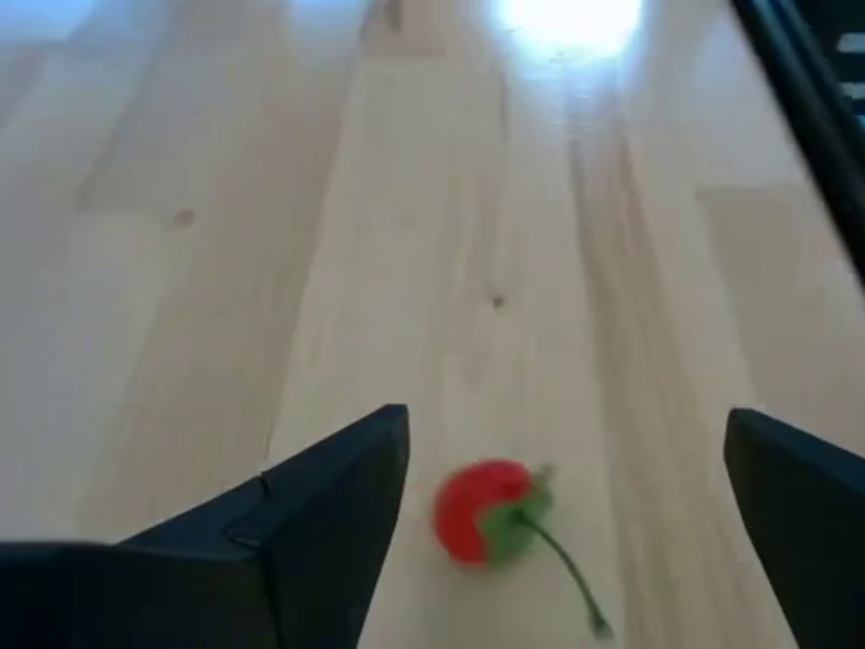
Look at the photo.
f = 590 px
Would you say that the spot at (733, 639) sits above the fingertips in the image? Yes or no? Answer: no
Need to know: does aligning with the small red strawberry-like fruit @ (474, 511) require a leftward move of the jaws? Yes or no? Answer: yes
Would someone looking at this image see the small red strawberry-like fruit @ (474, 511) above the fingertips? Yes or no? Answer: no
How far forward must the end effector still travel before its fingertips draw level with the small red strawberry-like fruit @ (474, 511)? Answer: 2.3 centimetres
